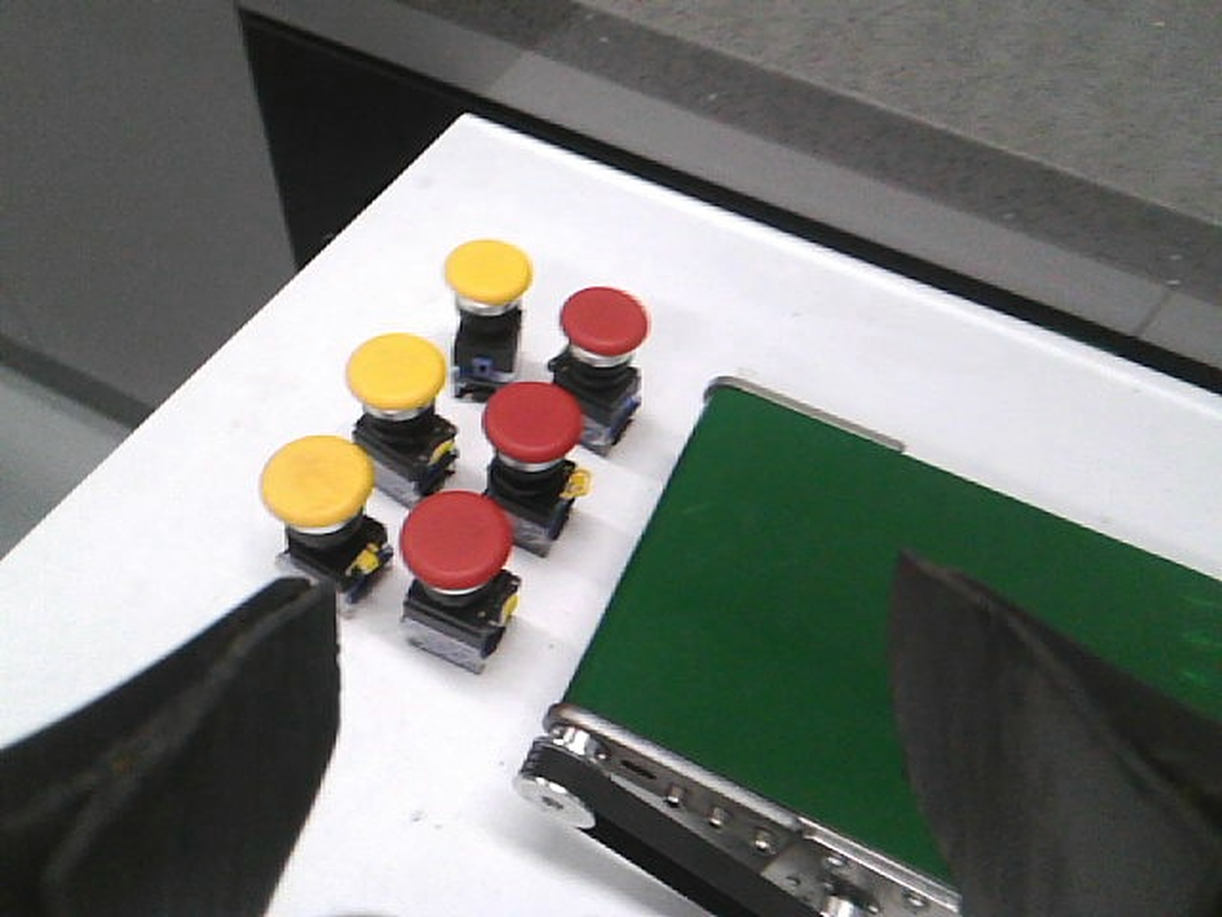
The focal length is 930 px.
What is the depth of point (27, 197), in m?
0.972
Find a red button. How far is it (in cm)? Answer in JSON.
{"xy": [455, 539], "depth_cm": 31.8}
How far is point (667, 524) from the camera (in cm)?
34.0
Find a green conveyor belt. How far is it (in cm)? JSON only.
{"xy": [736, 654], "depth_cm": 31.1}
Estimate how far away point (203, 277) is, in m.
0.932
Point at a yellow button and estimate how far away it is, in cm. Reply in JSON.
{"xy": [316, 482], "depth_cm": 32.6}
